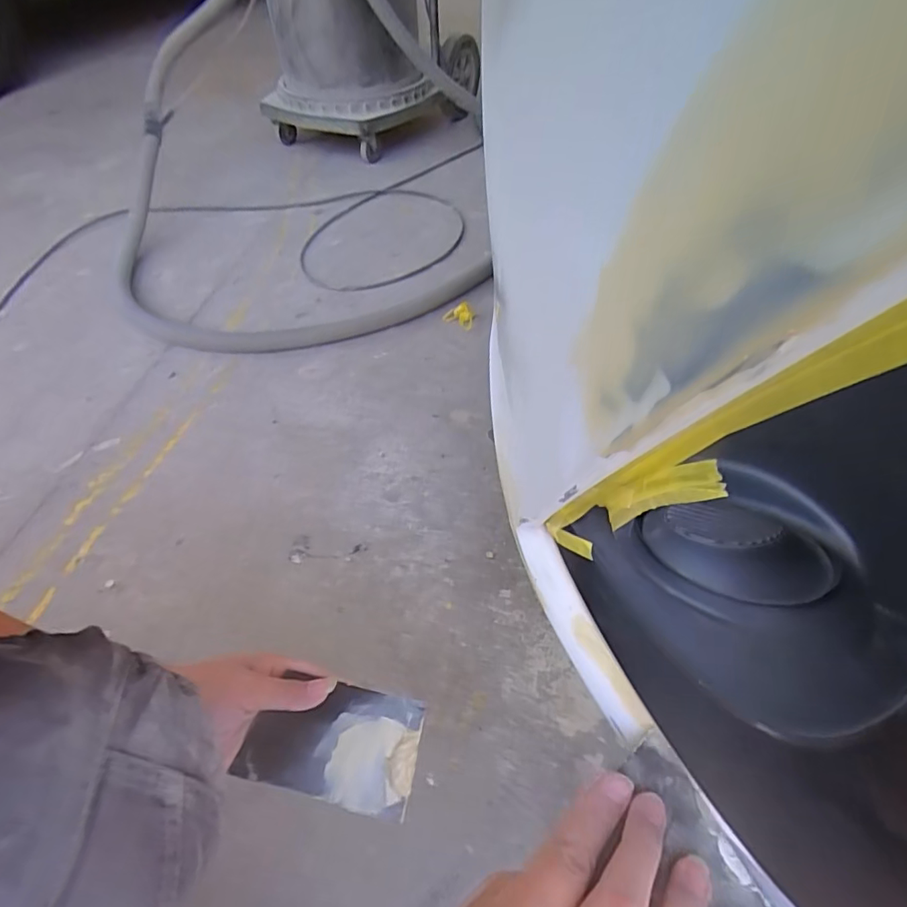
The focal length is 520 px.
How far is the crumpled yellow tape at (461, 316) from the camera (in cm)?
89.5
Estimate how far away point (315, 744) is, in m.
0.36
